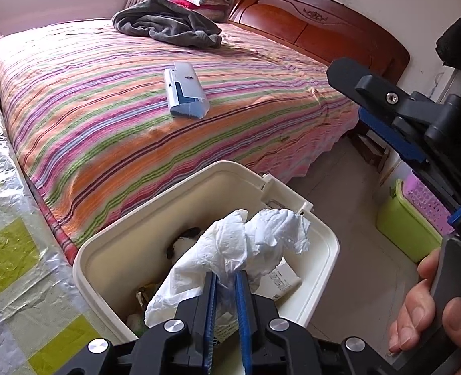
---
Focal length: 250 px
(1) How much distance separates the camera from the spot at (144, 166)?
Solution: roughly 27.7 centimetres
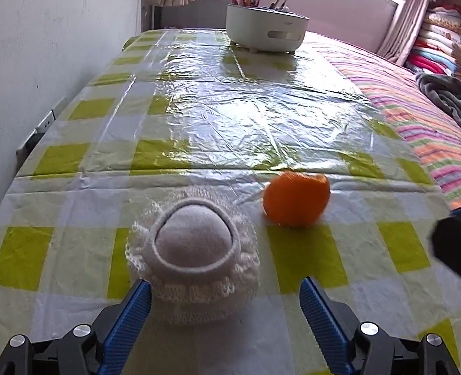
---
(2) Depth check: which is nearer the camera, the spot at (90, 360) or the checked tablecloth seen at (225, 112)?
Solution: the spot at (90, 360)
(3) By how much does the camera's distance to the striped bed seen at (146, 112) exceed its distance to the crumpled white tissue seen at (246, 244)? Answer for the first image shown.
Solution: roughly 20.0 centimetres
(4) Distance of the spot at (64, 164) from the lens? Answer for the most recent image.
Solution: roughly 20.9 centimetres
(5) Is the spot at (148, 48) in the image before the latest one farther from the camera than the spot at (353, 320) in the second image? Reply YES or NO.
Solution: YES
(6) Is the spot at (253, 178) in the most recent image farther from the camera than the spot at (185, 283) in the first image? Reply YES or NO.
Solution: YES
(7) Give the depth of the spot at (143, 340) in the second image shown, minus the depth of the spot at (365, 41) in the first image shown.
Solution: -139.9 centimetres
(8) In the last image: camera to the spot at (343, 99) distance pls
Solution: roughly 41.5 centimetres
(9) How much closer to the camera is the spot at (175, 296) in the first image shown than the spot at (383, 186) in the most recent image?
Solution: 13.5 centimetres
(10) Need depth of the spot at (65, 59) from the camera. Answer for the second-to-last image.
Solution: roughly 43.9 centimetres
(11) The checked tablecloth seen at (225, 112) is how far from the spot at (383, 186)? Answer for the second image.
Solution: roughly 21.3 centimetres
